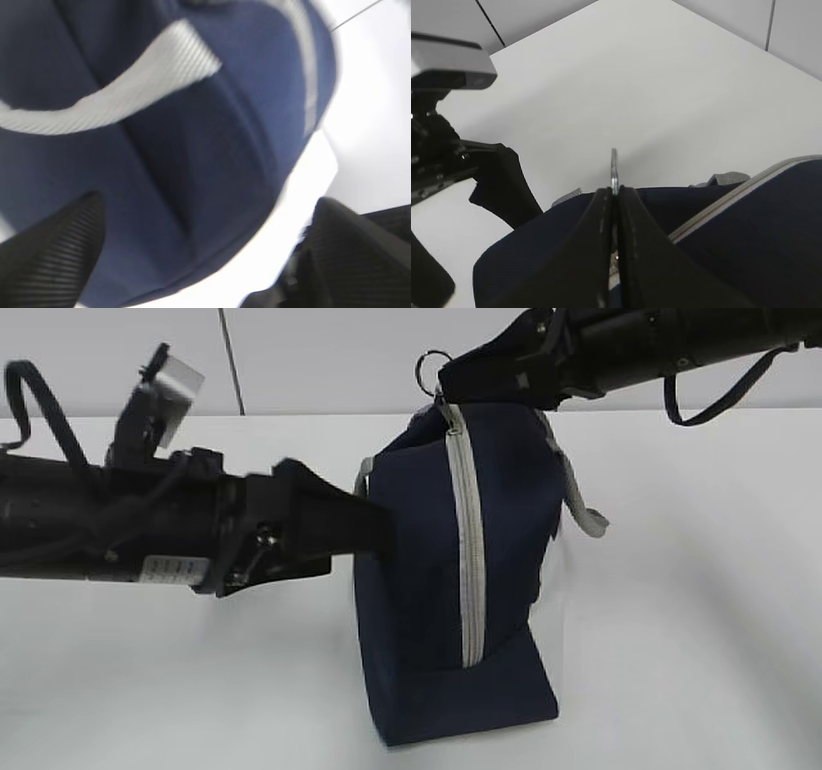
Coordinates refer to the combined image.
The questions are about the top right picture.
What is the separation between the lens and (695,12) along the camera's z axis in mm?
649

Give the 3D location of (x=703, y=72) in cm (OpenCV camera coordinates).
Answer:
(14.2, -11.6, 52.7)

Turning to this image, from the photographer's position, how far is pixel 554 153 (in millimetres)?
494

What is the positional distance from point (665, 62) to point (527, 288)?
548mm

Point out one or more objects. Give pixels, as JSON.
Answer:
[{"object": "ring", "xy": [613, 167]}]

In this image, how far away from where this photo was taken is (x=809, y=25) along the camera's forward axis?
17.10 inches

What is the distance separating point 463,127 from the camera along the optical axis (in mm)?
593

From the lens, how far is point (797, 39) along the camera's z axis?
1.522 feet

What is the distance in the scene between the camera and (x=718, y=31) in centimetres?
58.9

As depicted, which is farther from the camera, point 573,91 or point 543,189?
point 573,91

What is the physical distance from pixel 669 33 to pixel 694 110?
22.0 centimetres

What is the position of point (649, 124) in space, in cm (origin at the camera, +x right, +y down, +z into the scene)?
(4.8, -2.8, 48.3)

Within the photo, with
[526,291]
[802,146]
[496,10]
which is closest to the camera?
[526,291]

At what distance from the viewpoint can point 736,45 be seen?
1.803 ft

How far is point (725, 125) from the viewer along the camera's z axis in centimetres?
44.7

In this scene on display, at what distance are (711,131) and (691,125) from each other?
0.102 ft

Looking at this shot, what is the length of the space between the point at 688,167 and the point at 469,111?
0.45 m

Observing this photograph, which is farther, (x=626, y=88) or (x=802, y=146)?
(x=626, y=88)
